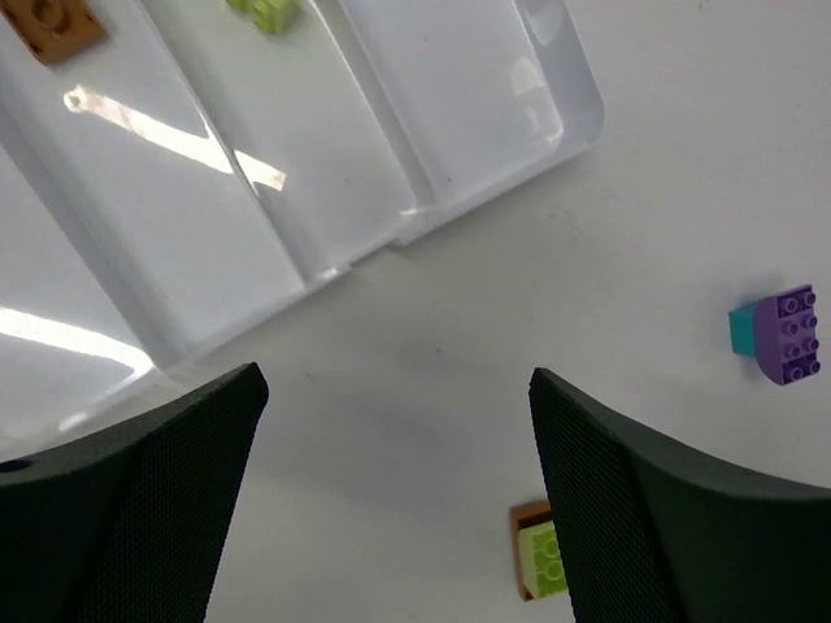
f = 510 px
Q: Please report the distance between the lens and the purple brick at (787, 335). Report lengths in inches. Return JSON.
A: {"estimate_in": 12.9}
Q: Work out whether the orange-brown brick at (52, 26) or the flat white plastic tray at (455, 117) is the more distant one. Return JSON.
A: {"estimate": "flat white plastic tray"}
